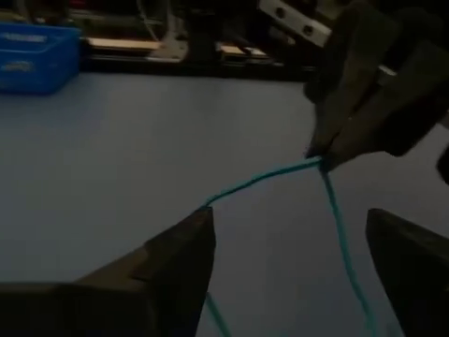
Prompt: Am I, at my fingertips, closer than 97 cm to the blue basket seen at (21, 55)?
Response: yes

